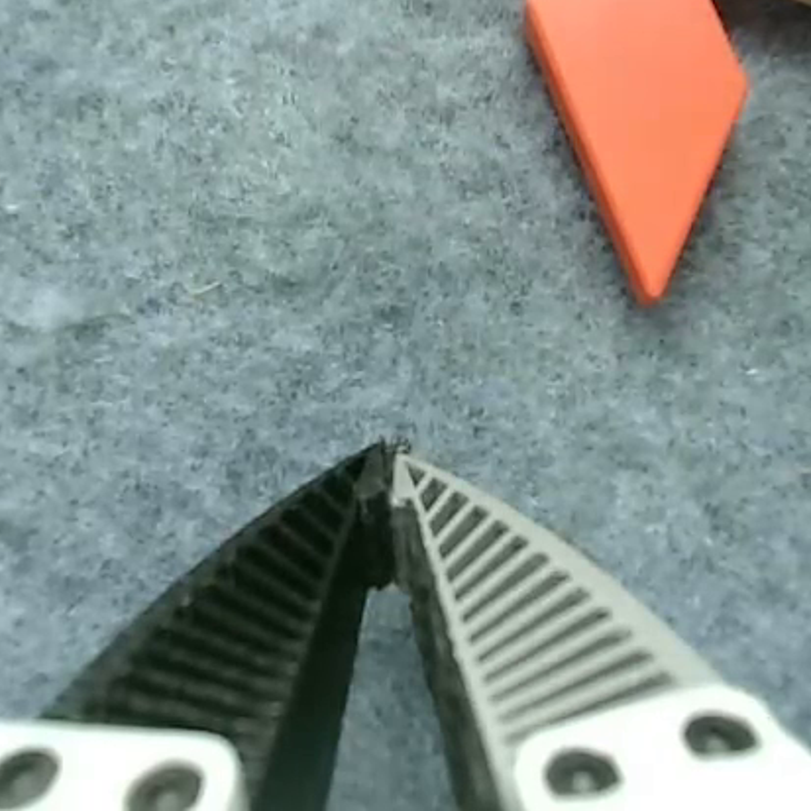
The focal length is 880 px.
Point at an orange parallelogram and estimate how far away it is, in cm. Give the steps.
Position in the image: (637, 65)
Edge pixels: (554, 100), (737, 55)
Apparent size = sqrt((737 - 554)^2 + (100 - 55)^2) = 188 px
Physical size: about 2.7 cm
Distance from the camera = focal length * physical size / apparent size = 880 * 2.7 / 188 = 12.6 cm
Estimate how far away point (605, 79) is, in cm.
12.8
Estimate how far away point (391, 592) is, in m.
0.131
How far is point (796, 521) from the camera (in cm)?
12.8
